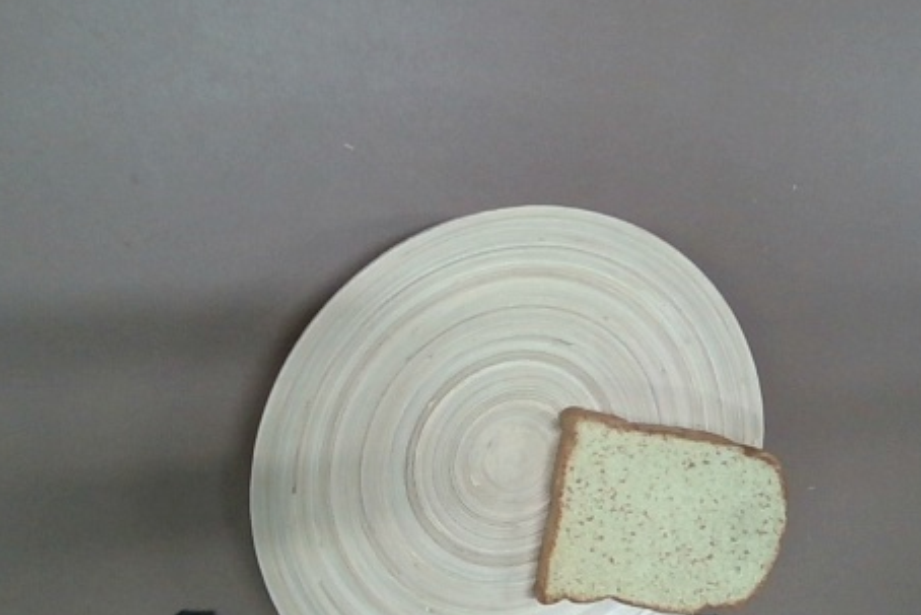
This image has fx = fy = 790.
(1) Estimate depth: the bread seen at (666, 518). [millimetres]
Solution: 466 millimetres
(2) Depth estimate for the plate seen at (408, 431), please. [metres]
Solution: 0.437 metres
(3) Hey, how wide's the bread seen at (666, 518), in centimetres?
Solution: 14.3 centimetres
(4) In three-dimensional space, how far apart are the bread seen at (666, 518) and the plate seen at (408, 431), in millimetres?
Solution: 162 millimetres
